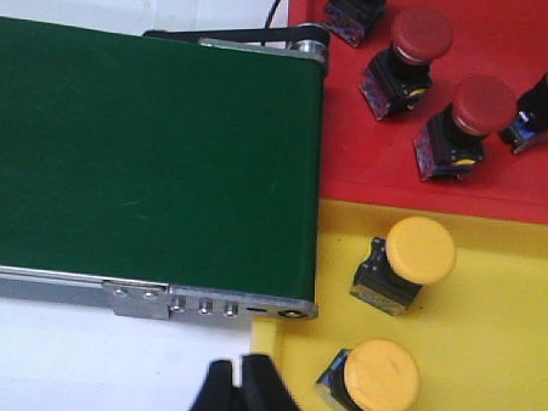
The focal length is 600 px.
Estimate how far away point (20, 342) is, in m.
0.360
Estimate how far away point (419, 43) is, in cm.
36.4
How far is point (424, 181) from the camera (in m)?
0.417
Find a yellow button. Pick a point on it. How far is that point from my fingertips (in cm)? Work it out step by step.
Where the fingertips would meet: at (251, 405), depth ≈ 11.7 cm
Yellow button: at (380, 371), depth ≈ 29.7 cm
Forward = object depth - fingertip depth = 29.7 - 11.7 = 18.0 cm
Right of the fingertips ≈ 6.9 cm
Down from the fingertips ≈ 3.2 cm
Straight-line distance = √(forward² + right² + down²) = √(18.0² + 6.9² + 3.2²) = 19.5 cm
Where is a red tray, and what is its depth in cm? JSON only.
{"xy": [513, 17], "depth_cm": 47.6}
